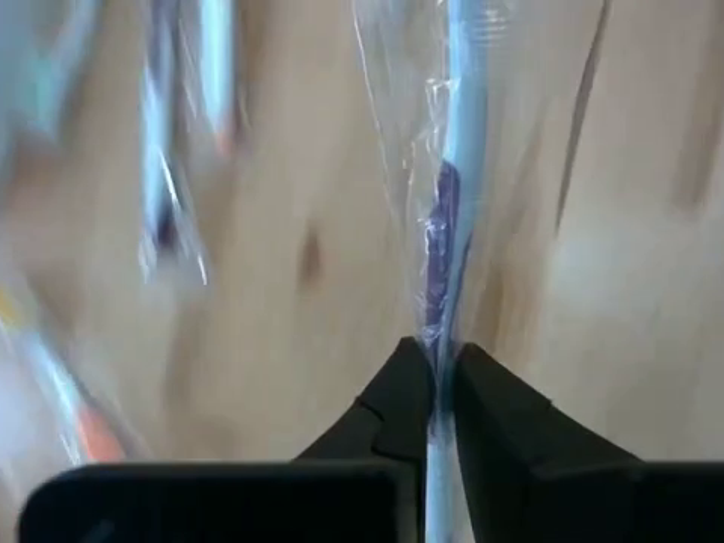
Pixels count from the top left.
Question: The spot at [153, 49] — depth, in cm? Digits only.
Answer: 18.9

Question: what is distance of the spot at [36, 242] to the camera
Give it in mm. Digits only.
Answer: 205

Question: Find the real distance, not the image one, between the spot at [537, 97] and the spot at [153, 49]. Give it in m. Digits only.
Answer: 0.143

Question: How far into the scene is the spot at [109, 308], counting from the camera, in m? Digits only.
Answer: 0.198

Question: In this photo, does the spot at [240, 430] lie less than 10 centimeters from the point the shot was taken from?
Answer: No

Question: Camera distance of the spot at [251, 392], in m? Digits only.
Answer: 0.185

